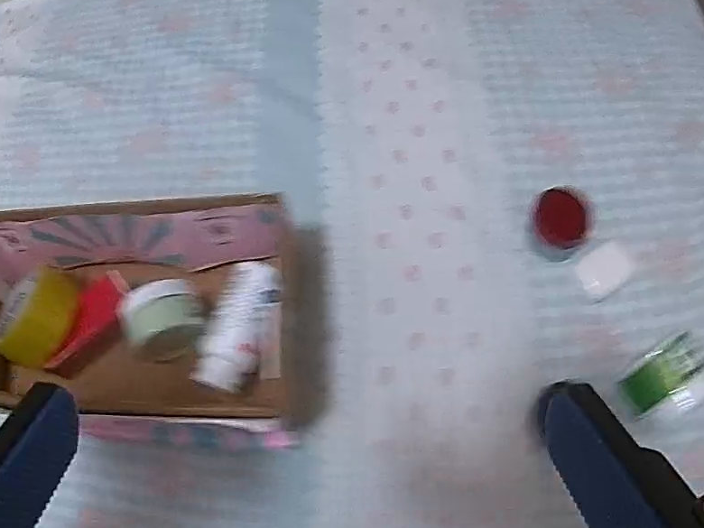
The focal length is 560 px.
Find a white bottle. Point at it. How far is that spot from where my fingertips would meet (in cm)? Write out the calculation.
Where the fingertips would meet: at (313, 380), depth ≈ 12.9 cm
White bottle: at (240, 323), depth ≈ 42.0 cm
Ahead = object depth - fingertip depth = 42.0 - 12.9 = 29.1 cm
Right of the fingertips ≈ -5.4 cm
Down from the fingertips ≈ 3.7 cm
Straight-line distance = sqrt(ahead^2 + right^2 + down^2) = sqrt(29.1^2 + (-5.4)^2 + 3.7^2) = 29.8 cm
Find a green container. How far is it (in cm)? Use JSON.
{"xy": [664, 373], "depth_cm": 33.2}
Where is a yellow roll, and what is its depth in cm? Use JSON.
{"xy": [37, 314], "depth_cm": 43.6}
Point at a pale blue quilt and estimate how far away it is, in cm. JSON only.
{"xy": [398, 84], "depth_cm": 55.4}
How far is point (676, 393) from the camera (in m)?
0.365
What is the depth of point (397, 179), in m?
0.505
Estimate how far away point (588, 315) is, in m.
0.414
